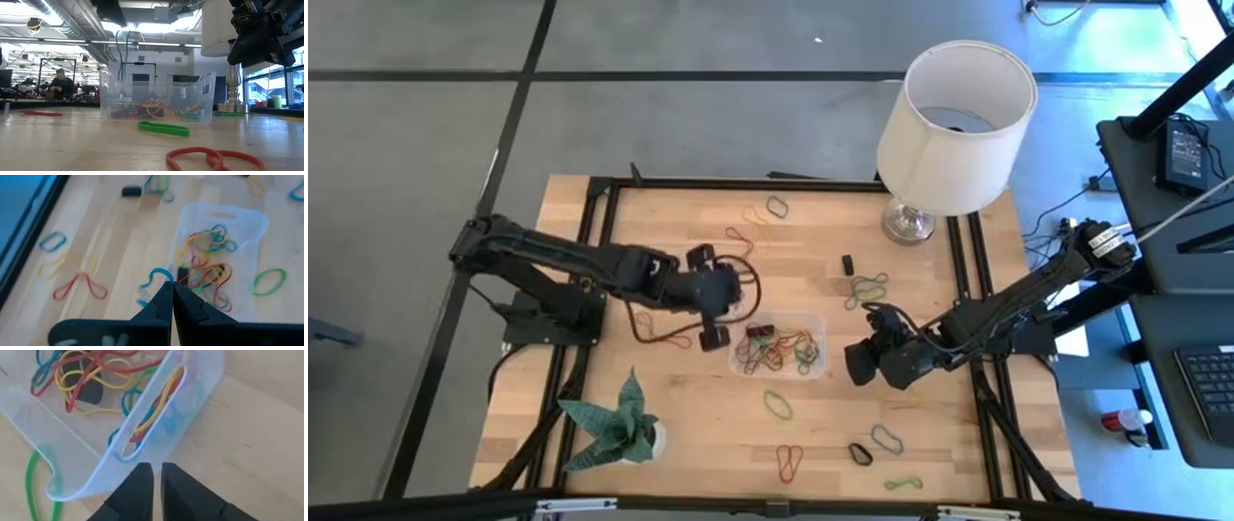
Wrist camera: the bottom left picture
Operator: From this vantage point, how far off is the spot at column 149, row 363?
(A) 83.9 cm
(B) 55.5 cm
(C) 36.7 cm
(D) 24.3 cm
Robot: D
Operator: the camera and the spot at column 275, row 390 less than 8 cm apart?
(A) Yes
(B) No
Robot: B
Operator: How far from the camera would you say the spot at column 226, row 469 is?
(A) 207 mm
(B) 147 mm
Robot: A
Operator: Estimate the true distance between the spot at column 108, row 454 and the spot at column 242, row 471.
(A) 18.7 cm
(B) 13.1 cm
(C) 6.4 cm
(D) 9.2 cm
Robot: D
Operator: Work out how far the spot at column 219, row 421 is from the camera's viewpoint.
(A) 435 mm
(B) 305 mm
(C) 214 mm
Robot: C
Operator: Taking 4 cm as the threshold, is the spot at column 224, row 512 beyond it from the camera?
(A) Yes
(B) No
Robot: A
